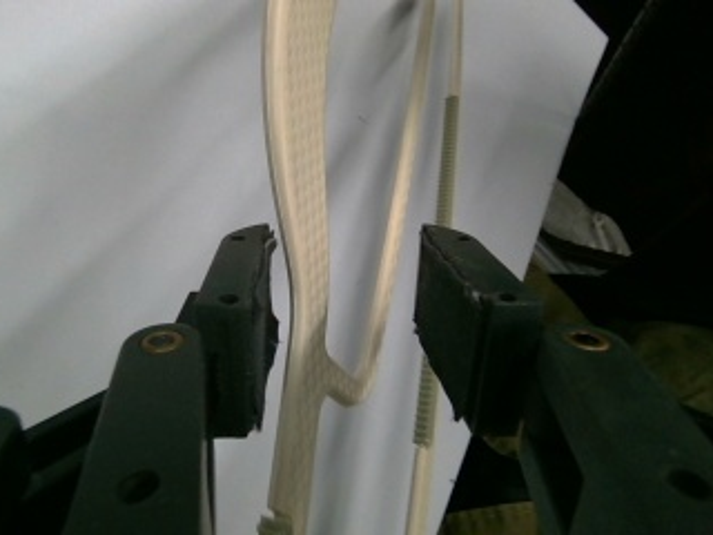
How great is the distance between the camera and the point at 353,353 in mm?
195

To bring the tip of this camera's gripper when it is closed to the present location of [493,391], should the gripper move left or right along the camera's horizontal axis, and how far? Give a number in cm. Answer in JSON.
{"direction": "right", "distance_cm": 2.3}

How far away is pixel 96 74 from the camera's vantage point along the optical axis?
0.172m

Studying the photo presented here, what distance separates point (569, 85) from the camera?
37.6 cm

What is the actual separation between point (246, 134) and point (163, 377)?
0.155 meters

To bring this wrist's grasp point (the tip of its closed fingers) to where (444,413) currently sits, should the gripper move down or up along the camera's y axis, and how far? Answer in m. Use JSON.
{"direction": "down", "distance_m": 0.055}

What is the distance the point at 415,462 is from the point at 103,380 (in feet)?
0.398

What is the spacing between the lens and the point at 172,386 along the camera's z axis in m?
0.062

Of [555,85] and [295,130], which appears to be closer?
[295,130]

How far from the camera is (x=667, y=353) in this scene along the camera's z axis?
1.025 ft

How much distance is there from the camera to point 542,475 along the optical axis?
7.3cm

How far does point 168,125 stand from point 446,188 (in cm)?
14.0

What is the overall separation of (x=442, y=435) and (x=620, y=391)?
0.151 meters

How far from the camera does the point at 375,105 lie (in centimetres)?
25.0

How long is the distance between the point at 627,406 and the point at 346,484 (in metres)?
0.134

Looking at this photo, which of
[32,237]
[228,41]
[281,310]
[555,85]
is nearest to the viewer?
[32,237]

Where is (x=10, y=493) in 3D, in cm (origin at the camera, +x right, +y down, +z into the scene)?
(-4.1, 2.7, 5.3)

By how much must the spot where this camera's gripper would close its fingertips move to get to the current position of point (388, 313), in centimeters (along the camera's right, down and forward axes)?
(1.4, 1.2, 9.7)

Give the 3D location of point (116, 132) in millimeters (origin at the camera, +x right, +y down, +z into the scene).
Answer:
(-88, -49, 170)

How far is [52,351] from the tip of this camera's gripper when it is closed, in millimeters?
95

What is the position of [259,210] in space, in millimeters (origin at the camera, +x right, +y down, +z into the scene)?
(-39, -23, 192)

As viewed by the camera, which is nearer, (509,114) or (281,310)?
(281,310)

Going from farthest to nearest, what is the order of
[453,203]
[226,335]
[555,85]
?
[555,85] → [453,203] → [226,335]

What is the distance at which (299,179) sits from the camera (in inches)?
3.67

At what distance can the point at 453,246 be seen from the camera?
9.8 centimetres

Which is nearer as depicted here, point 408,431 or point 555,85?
point 408,431

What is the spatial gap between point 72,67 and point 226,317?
14.9 cm
